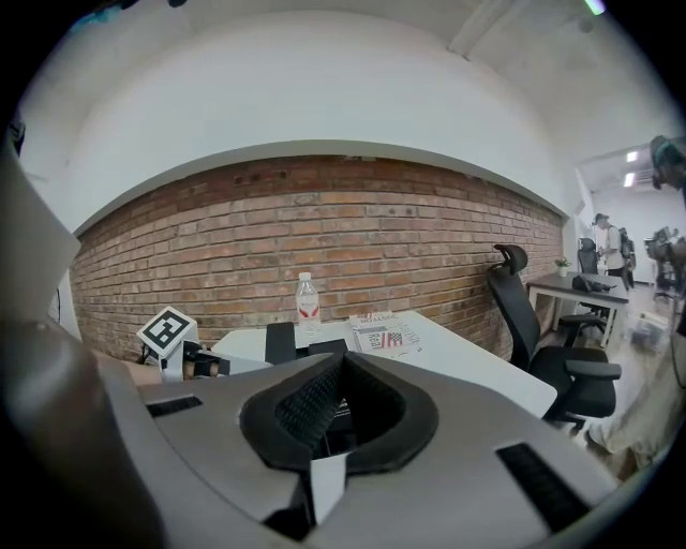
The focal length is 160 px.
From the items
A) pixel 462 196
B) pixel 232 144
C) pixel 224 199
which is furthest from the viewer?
pixel 462 196

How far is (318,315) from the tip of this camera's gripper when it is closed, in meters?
0.356

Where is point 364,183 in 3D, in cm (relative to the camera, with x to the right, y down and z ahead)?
(8.7, -37.9, 63.7)

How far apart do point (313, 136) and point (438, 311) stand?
926 mm

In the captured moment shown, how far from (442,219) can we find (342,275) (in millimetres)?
559

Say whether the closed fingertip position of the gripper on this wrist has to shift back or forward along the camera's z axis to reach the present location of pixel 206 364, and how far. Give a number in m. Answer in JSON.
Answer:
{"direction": "forward", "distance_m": 0.040}

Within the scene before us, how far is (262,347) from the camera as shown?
0.469m

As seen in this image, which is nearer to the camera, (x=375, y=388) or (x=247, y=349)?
(x=375, y=388)

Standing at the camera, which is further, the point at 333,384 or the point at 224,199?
the point at 224,199

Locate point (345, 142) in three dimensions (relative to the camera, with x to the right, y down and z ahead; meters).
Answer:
(0.004, -0.468, 0.489)

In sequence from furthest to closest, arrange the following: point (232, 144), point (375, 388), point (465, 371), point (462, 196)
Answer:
point (462, 196) > point (232, 144) > point (465, 371) > point (375, 388)

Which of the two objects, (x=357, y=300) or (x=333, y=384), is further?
(x=357, y=300)

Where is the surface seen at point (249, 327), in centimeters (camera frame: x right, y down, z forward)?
(-40.3, 23.1, 61.1)

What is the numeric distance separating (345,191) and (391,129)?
0.313 meters

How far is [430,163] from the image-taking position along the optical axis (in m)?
0.622

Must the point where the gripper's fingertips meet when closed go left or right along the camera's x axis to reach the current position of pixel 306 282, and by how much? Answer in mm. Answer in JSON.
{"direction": "left", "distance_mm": 100}

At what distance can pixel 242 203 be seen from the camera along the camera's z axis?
571mm

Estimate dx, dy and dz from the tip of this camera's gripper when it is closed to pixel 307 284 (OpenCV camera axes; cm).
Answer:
(-9.7, -2.0, 33.6)

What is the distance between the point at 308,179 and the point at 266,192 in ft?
0.584

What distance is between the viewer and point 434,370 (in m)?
0.312

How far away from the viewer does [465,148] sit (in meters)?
0.548

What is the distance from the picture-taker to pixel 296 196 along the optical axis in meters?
0.603

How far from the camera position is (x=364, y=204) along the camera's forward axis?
2.117ft

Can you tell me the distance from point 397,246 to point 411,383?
26.22 inches

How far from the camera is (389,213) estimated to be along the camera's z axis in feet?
2.177

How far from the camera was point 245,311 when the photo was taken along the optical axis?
1.985ft

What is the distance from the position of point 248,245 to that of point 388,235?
0.579 meters
